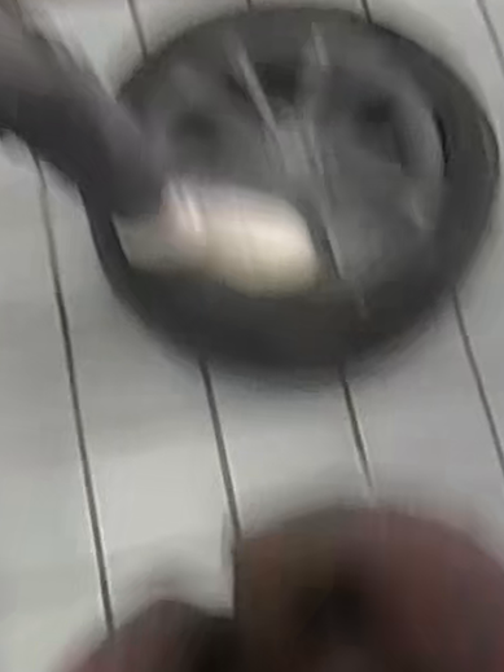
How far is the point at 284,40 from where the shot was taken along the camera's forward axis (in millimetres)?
1504

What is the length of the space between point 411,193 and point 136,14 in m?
0.636

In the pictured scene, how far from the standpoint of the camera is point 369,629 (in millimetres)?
306

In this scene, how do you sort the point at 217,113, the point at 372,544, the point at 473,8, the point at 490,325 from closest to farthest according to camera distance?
the point at 372,544 < the point at 217,113 < the point at 490,325 < the point at 473,8

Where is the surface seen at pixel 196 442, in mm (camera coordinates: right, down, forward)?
(-86, 163, 1476)

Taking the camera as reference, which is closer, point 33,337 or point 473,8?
point 33,337

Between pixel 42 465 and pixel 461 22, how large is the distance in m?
1.066

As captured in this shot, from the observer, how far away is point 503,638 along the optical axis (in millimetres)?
306

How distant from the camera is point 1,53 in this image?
82.1cm

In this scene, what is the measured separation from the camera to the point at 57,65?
86.0 centimetres

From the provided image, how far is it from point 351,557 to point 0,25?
66.0 centimetres

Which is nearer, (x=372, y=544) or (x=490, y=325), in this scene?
(x=372, y=544)

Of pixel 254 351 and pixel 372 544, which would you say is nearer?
pixel 372 544

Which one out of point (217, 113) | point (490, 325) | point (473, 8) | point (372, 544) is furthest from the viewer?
point (473, 8)

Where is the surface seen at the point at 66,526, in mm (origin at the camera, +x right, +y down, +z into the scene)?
(-274, 282, 1408)

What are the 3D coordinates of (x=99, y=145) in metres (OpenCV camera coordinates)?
(-0.156, -0.194, 0.977)

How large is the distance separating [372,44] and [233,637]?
1.295 meters

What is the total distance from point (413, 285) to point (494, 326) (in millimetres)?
193

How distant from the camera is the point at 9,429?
145.7cm

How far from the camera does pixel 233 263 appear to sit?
1302 mm

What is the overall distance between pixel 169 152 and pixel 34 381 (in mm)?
410

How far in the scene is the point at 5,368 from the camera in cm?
148.4

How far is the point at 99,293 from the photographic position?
5.006 ft
